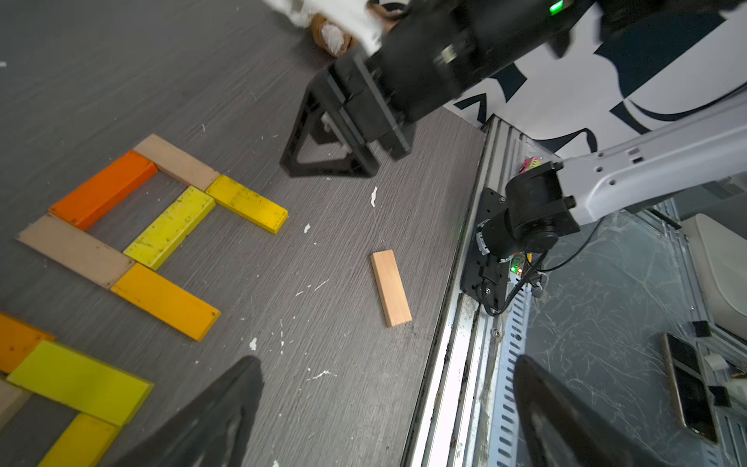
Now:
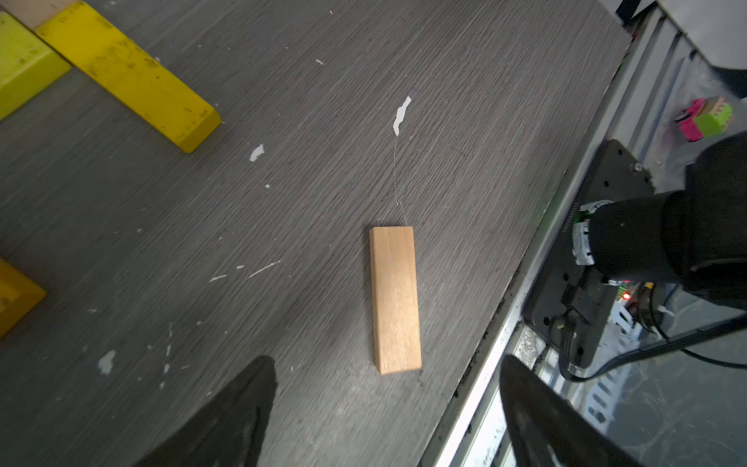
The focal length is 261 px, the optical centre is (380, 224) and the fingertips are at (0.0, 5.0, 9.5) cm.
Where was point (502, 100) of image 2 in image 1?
[424, 179]
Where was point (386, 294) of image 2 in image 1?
[386, 286]
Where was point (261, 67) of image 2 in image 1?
[301, 187]
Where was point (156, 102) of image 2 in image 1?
[262, 212]
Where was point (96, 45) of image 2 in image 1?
[232, 192]
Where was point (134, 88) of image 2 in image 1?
[251, 208]
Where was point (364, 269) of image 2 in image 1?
[372, 277]
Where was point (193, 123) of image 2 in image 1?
[279, 219]
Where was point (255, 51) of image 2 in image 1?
[297, 180]
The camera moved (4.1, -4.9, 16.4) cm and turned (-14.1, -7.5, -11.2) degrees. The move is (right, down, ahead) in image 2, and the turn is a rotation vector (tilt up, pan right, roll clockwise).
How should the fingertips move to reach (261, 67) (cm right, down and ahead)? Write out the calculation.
Same point in image 1: (301, 187)
Lens distortion: small
With the camera's turn undone = (301, 187) rotated by (14.1, 7.5, 11.2) degrees = (348, 108)
Parallax in x = 348 − 261 = 87 px
Pixels from centre = 348 − 380 = -32 px
Depth = (focal length × move right − pixels from centre × move ahead) / parallax = (261 × 4.1 − (-32) × 16.4) / 87 = (1070.1 − (-524.8)) / 87 = 1594.9 / 87 = 18.3 cm
Right of the camera ≈ -8.4 cm
Down from the camera ≈ -10.3 cm
Offset = (right, down, depth) − fingertips = (-8.4, -10.3, 18.3) − (0.0, 5.0, 9.5) = (-8.4, -15.3, 8.8) cm
Between the fingers? no
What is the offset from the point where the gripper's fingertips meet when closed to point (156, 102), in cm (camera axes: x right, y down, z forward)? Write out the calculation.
Same point in image 1: (262, 212)
Lens distortion: small
With the camera's turn undone = (262, 212) rotated by (14.1, 7.5, 11.2) degrees = (307, 128)
Parallax in x = 307 − 156 = 151 px
Pixels from centre = 307 − 380 = -73 px
Depth = (focal length × move right − pixels from centre × move ahead) / parallax = (261 × 4.1 − (-73) × 16.4) / 151 = (1070.1 − (-1197.2)) / 151 = 2267.3 / 151 = 15.0 cm
Right of the camera ≈ -12.9 cm
Down from the camera ≈ -6.6 cm
Offset = (right, down, depth) − fingertips = (-12.9, -6.6, 15.0) − (0.0, 5.0, 9.5) = (-12.9, -11.6, 5.5) cm
Between the fingers? no
